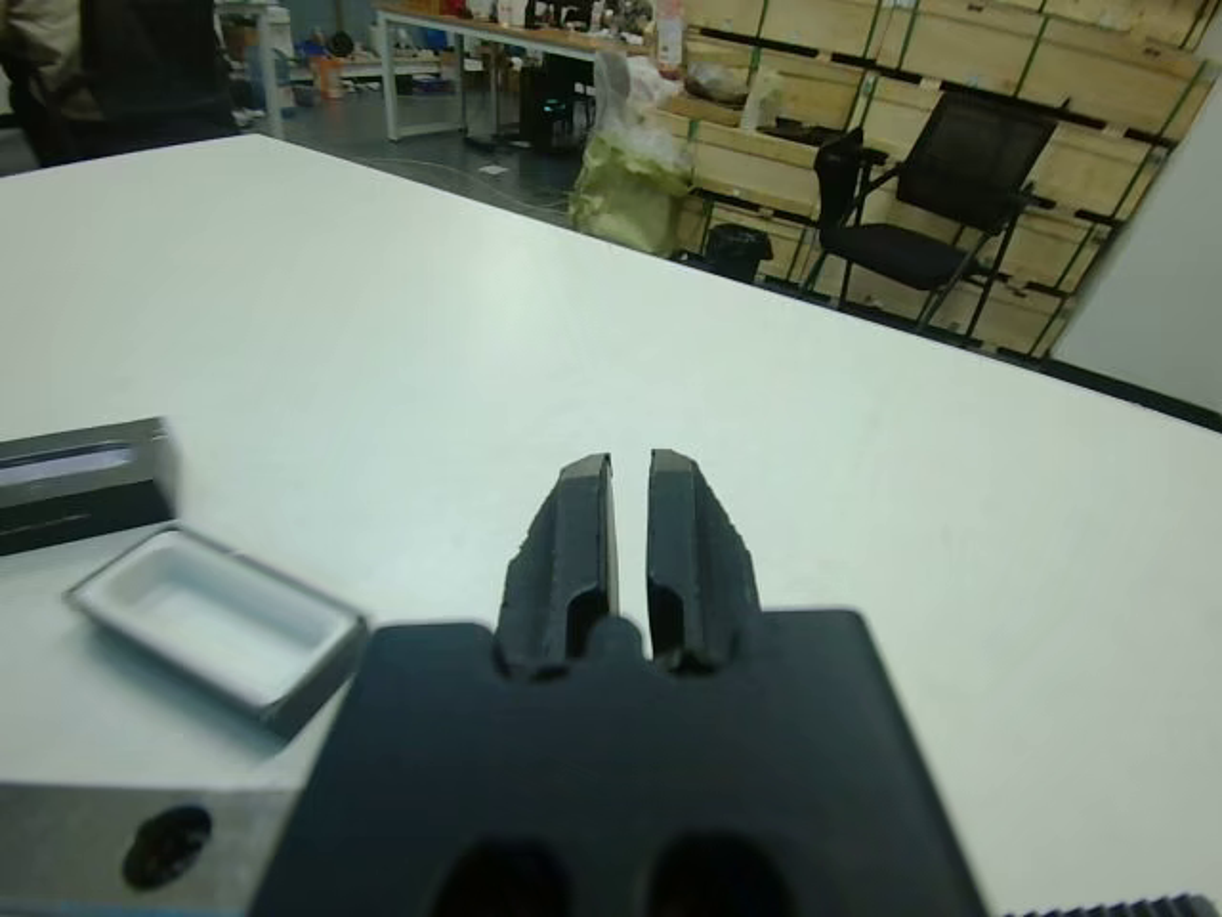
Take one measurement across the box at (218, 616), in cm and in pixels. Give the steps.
True size ≈ 4.9 cm
Edges: (186, 669), (253, 560)
Apparent size = √((253 − 186)² + (669 − 560)²) = 128 px
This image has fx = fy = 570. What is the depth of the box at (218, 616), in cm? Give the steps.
Distance = focal length × true size ÷ apparent size = 570 × 4.9 ÷ 128 = 21.8 cm
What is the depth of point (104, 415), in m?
0.323
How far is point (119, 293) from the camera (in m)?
0.426
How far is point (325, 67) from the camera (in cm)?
359.0
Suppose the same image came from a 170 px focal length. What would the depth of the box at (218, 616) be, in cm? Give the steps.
Distance = focal length × true size ÷ apparent size = 170 × 4.9 ÷ 128 = 6.5 cm
